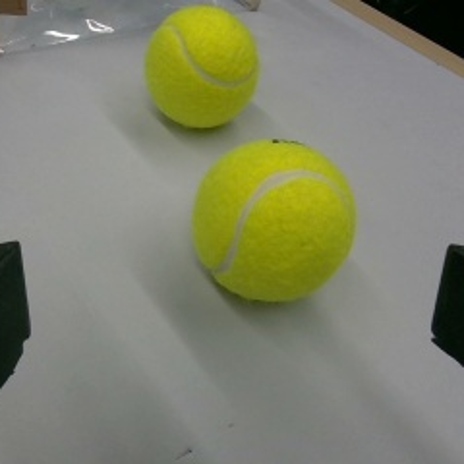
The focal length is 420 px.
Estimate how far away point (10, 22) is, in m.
0.31
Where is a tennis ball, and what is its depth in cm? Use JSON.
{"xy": [273, 211], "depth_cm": 14.5}
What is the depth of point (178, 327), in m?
0.18
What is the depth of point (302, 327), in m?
0.19
